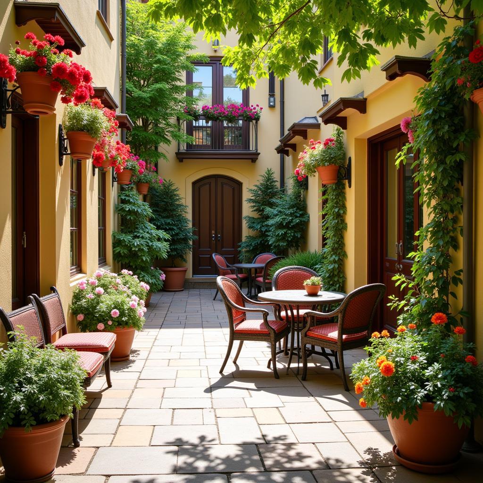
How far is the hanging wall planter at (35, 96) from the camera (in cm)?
343.2
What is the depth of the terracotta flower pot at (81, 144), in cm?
476.6
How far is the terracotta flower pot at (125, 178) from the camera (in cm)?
833.6
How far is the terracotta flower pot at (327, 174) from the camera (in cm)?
696.1
